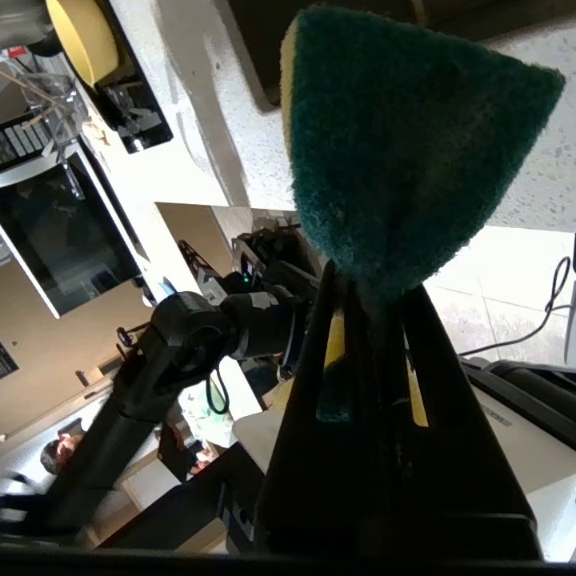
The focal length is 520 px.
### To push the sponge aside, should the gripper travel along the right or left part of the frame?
right

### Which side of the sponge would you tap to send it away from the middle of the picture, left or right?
left

